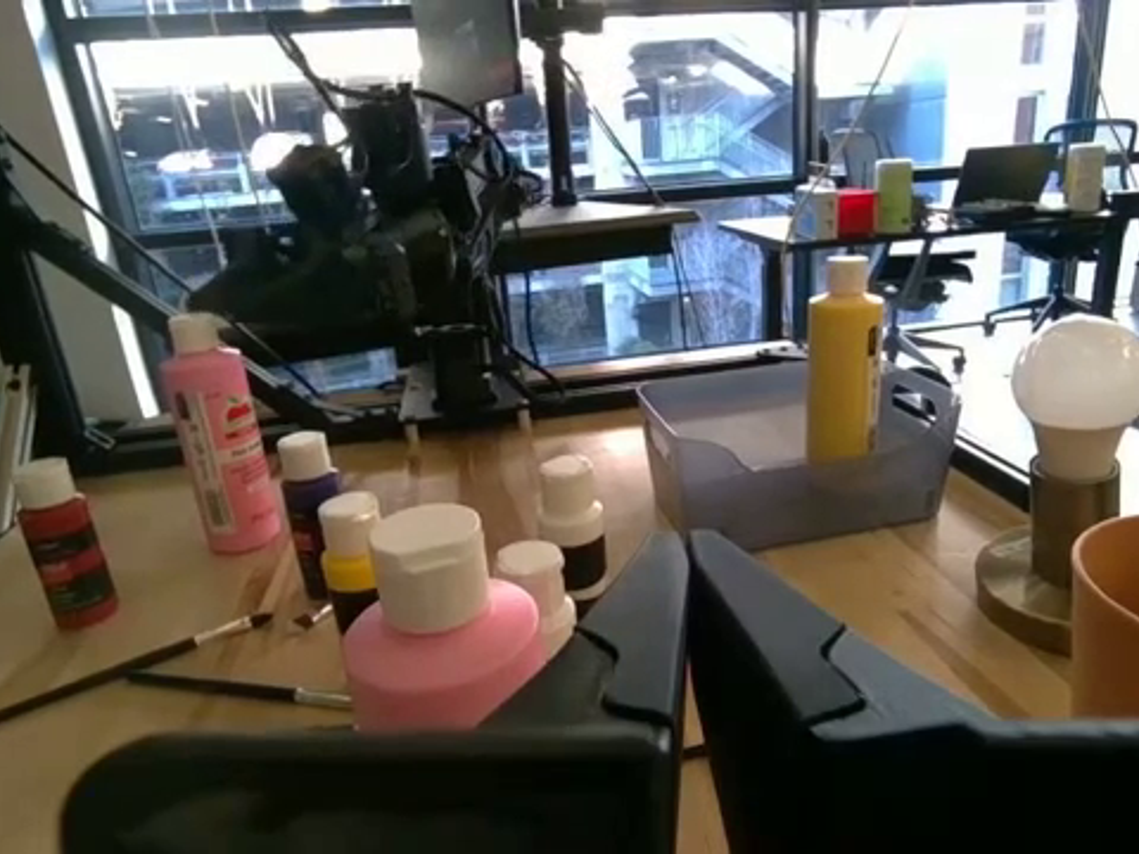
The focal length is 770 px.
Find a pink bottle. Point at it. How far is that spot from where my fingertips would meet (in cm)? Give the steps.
Where the fingertips would meet: at (700, 563), depth ≈ 10.9 cm
Pink bottle: at (442, 644), depth ≈ 18.2 cm
Forward = object depth - fingertip depth = 18.2 - 10.9 = 7.3 cm
Right of the fingertips ≈ -5.4 cm
Down from the fingertips ≈ 3.2 cm
Straight-line distance = √(forward² + right² + down²) = √(7.3² + (-5.4)² + 3.2²) = 9.6 cm
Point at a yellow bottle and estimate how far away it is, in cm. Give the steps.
Position in the image: (848, 309)
Edge pixels: (843, 459), (848, 258)
Size in pixels = √((848 - 843)² + (459 - 258)²) = 201 px
Real size ≈ 13.1 cm
Distance from the camera = focal length × real size / size in pixels = 770 × 13.1 / 201 = 50.2 cm
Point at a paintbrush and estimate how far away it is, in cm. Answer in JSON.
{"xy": [245, 625], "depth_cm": 44.6}
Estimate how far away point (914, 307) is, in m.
3.440
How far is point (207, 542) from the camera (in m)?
0.556
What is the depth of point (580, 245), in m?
1.197
